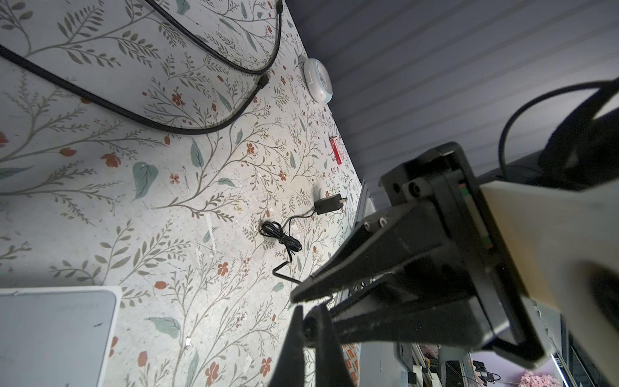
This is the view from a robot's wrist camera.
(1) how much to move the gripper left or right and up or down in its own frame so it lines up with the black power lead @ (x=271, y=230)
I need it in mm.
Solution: It's 51 millimeters left and 97 millimeters down in the gripper's frame.
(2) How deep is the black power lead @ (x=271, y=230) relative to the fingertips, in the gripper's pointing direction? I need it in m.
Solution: Approximately 0.198 meters.
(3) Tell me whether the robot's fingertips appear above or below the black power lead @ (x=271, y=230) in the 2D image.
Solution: In the 2D image, the robot's fingertips are below the black power lead @ (x=271, y=230).
